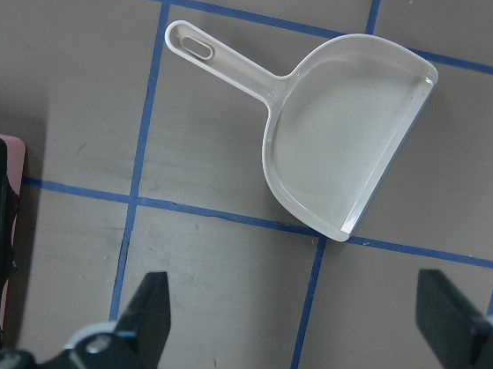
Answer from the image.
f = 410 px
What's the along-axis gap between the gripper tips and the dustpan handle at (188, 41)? 331 mm
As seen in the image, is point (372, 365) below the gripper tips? yes
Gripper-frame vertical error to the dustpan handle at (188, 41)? up: 121 mm
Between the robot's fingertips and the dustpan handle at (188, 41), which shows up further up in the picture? the dustpan handle at (188, 41)
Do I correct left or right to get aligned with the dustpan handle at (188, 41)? left
